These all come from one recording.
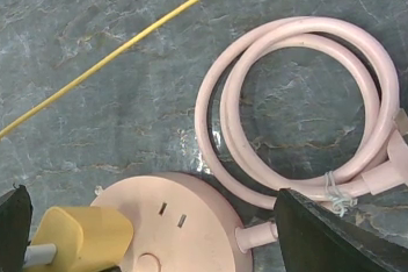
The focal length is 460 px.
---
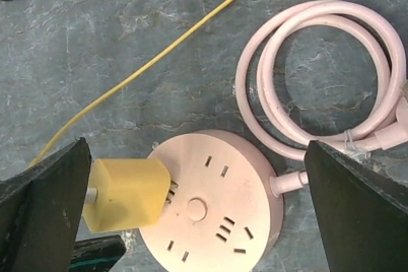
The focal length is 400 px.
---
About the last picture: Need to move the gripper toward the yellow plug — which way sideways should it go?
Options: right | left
left
